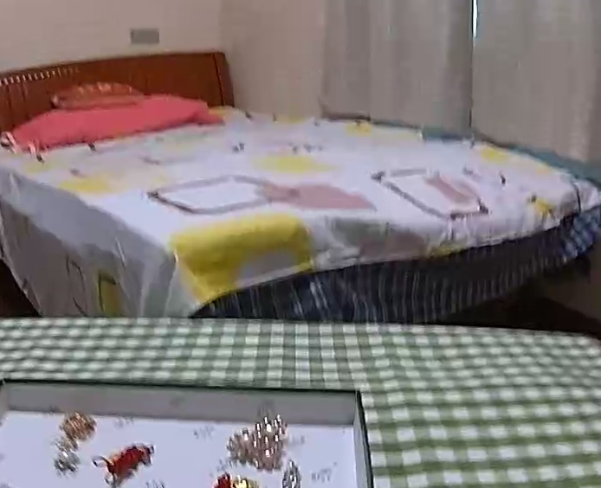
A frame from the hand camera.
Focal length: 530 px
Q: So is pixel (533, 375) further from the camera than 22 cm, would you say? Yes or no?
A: Yes
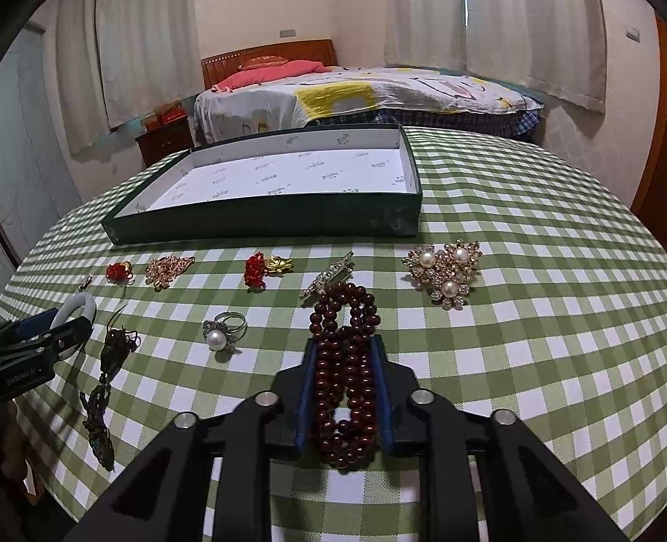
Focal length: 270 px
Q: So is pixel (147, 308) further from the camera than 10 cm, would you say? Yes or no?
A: Yes
